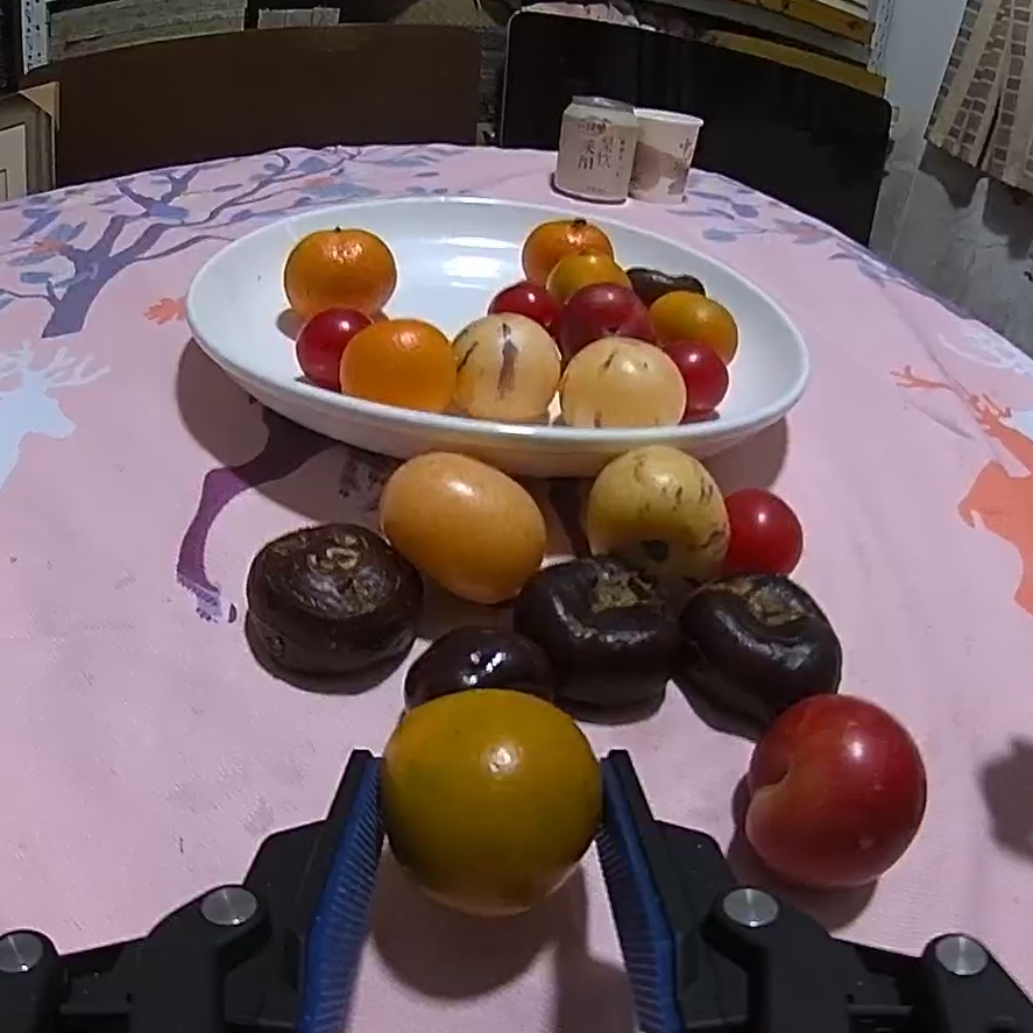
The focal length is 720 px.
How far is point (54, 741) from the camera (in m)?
0.144
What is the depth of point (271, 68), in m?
1.033
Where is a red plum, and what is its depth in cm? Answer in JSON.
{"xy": [834, 789], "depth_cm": 12.1}
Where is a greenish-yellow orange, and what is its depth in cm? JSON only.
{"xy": [487, 798], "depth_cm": 10.3}
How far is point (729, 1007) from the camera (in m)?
0.064
